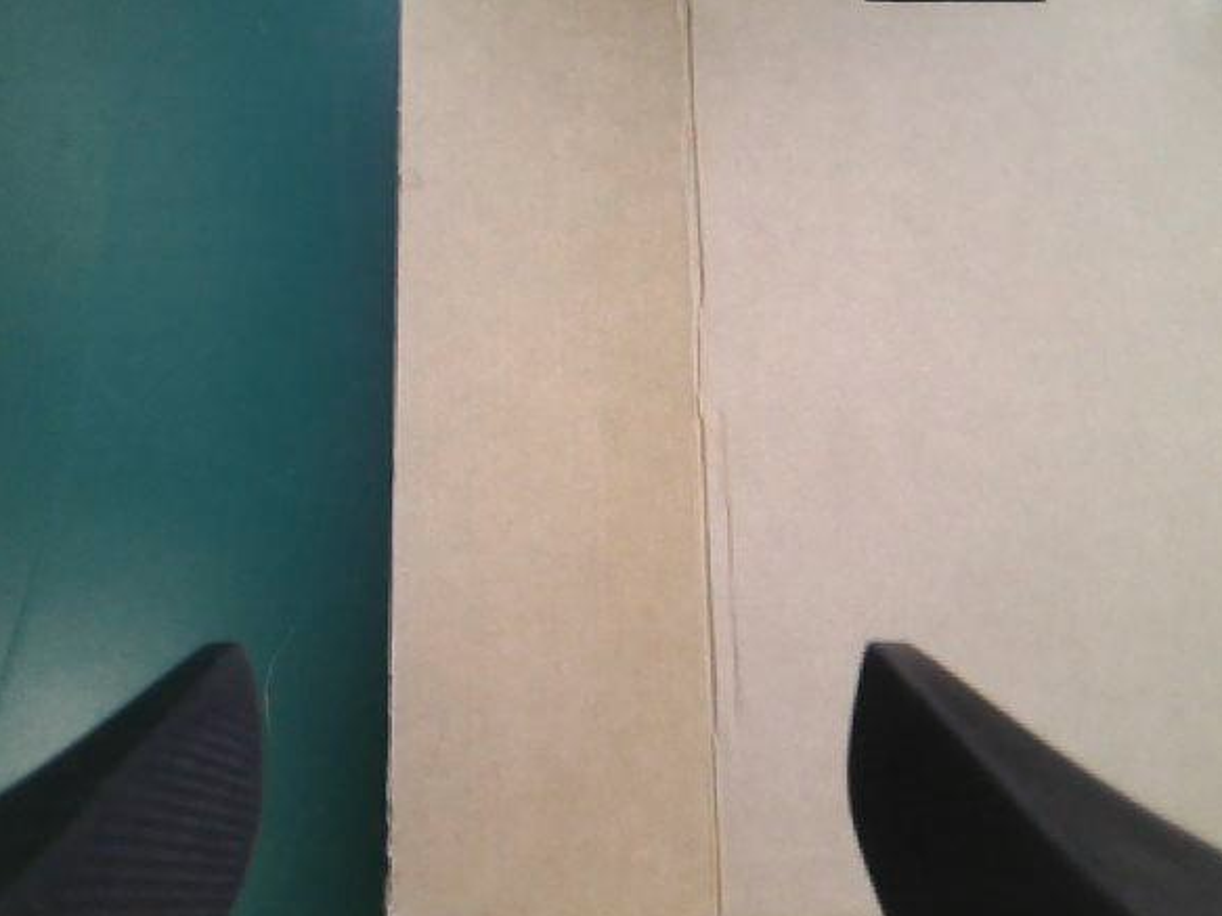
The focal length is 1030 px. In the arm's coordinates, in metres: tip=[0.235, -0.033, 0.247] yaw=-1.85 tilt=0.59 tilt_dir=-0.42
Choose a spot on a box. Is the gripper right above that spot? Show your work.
Box: pixel (942, 372)
Where the gripper would land: (506, 695)
Error right in the image ≈ 0.136 m
Error up in the image ≈ 0.094 m
Image right, in the arm's axes = (cos(yaw), sin(yaw)) = (cos(-1.85), sin(-1.85)) = (-0.276, -0.961)
Image up, in the arm's axes = (-sin(yaw), cos(yaw)) = (0.961, -0.276)
Move = error right × image right + error up × image up = 0.136 × (-0.276, -0.961) + 0.094 × (0.961, -0.276) = (0.053, -0.157) m
Goal = tip + move = (0.235, -0.033) + (0.053, -0.157) = (0.288, -0.190) m
Length of the move = √(0.053² + (-0.157)²) = 0.166 m
Lined up (within 0.02 m)? 0.166 ≥ 0.02, so no
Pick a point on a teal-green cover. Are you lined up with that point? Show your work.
Teal-green cover: pixel (126, 313)
Where the gripper would land: (506, 695)
Error right in the image ≈ -0.111 m
Error up in the image ≈ 0.115 m
Image right, in the arm's axes = (cos(yaw), sin(yaw)) = (cos(-1.85), sin(-1.85)) = (-0.276, -0.961)
Image up, in the arm's axes = (-sin(yaw), cos(yaw)) = (0.961, -0.276)
Move = error right × image right + error up × image up = -0.111 × (-0.276, -0.961) + 0.115 × (0.961, -0.276) = (0.141, 0.075) m
Goal = tip + move = (0.235, -0.033) + (0.141, 0.075) = (0.376, 0.042) m
Length of the move = √(0.141² + 0.075²) = 0.160 m
Lined up (within 0.02 m)? 0.160 ≥ 0.02, so no
